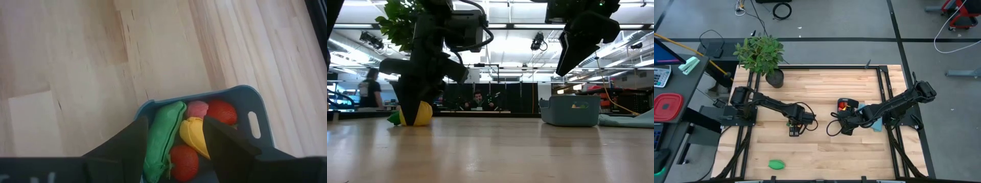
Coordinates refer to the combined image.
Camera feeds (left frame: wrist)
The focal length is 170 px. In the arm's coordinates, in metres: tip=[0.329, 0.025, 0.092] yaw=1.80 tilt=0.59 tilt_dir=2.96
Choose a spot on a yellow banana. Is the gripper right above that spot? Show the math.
Yellow banana: at (193, 134)
Spot straight below the gripper: (154, 120)
Gap right in the image ≈ 0.043 m
Gap up in the image ≈ -0.015 m
Image right, in the arm's axes = (cos(yaw), sin(yaw)) = (cos(1.80), sin(1.80)) = (-0.227, 0.974)
Image up, in the arm's axes = (-sin(yaw), cos(yaw)) = (-0.974, -0.227)
Move = gap right × image right + gap up × image up = 0.043 × (-0.227, 0.974) + (-0.015) × (-0.974, -0.227) = (0.005, 0.045) m
Goal = tip + move = (0.329, 0.025) + (0.005, 0.045) = (0.334, 0.070) m
Length of the move = √(0.005² + 0.045²) = 0.045 m
Lined up (within 0.02 m)? 0.045 ≥ 0.02, so no
